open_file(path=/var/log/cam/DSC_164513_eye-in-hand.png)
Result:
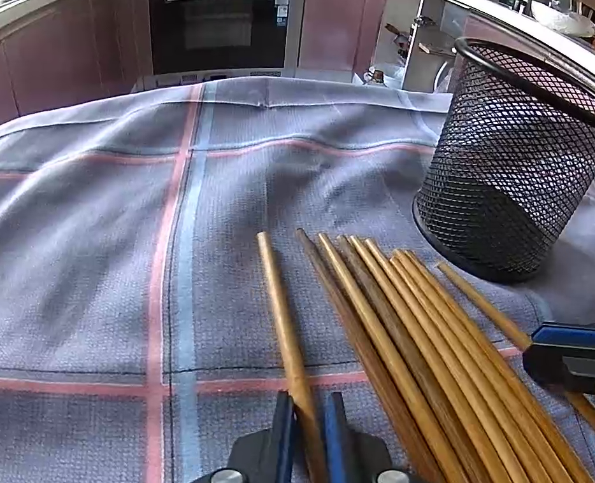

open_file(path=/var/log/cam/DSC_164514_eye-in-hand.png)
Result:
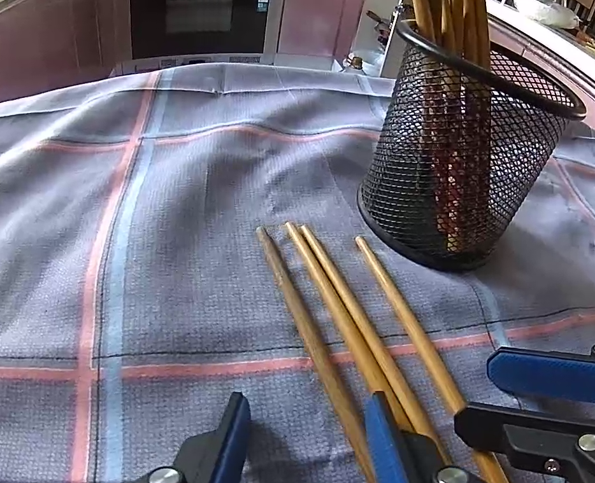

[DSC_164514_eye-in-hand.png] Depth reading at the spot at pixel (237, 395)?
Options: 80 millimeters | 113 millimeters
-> 113 millimeters
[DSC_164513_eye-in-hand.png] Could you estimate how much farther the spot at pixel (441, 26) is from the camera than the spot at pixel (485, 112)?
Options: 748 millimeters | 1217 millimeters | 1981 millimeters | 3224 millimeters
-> 1217 millimeters
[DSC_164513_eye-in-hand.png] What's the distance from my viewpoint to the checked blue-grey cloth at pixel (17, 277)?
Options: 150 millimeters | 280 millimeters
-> 150 millimeters
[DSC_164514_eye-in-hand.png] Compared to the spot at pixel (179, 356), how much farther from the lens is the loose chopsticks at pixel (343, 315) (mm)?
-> 21 millimeters
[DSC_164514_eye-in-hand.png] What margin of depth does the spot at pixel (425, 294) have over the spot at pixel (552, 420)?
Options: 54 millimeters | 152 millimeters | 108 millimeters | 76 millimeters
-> 76 millimeters
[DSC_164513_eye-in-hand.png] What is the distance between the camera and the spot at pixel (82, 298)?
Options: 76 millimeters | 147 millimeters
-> 147 millimeters
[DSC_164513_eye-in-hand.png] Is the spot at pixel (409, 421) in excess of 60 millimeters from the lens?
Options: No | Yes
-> Yes
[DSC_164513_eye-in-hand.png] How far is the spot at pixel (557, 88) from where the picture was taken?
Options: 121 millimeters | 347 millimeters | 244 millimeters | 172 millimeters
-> 172 millimeters
